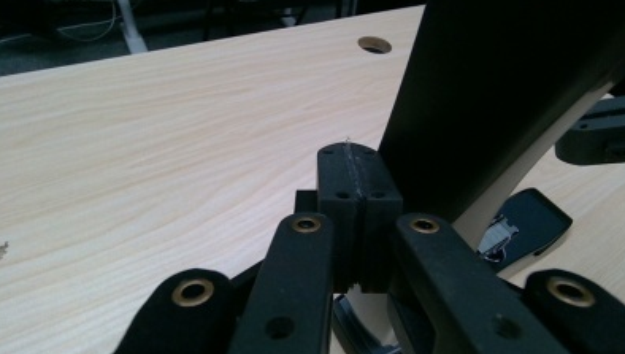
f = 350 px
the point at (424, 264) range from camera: 6.4 cm.
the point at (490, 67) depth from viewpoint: 6.8 cm.
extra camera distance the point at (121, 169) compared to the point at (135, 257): 4.9 cm.
